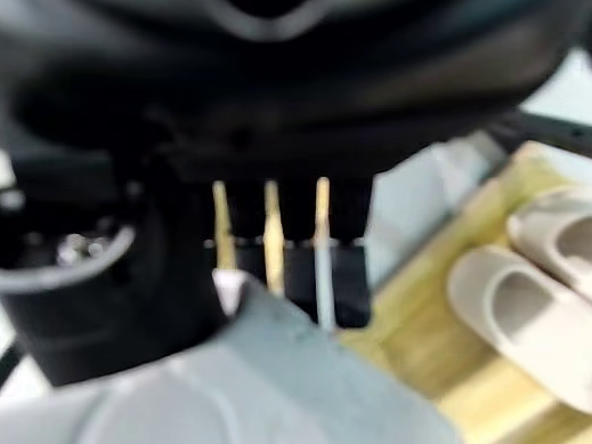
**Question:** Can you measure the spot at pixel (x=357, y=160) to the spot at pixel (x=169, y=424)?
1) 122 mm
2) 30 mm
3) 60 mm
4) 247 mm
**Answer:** 3

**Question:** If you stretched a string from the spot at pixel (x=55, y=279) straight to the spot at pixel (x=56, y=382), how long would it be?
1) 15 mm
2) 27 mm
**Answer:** 2

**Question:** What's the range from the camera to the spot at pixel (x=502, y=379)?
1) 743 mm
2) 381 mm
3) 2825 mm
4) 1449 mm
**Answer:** 2

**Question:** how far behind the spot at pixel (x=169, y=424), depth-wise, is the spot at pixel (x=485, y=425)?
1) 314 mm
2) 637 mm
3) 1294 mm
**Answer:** 1

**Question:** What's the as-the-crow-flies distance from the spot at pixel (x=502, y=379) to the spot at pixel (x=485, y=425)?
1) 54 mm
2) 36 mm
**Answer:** 1

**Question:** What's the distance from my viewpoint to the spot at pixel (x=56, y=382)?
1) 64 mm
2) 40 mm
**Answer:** 1

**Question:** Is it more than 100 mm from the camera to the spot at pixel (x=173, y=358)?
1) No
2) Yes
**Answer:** 1

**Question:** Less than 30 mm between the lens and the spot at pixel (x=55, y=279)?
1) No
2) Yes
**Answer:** 1

